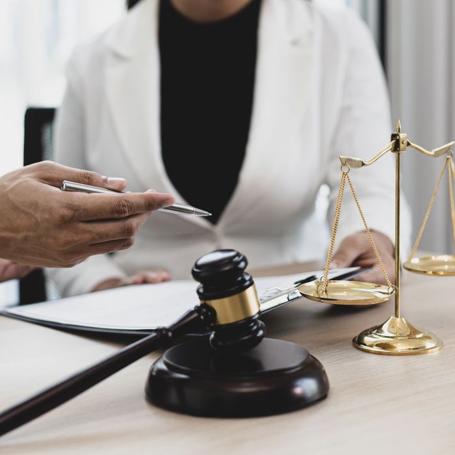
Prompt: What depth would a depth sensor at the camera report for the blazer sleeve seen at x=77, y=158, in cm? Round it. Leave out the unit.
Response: 130

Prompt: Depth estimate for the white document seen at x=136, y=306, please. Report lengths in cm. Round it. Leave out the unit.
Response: 80

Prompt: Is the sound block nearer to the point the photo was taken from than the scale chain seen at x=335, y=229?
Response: Yep.

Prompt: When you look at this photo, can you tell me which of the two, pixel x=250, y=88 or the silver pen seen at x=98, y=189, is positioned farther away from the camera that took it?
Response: pixel x=250, y=88

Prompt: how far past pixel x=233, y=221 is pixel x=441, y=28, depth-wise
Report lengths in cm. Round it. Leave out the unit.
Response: 57

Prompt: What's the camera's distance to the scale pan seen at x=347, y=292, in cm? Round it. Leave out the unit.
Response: 68

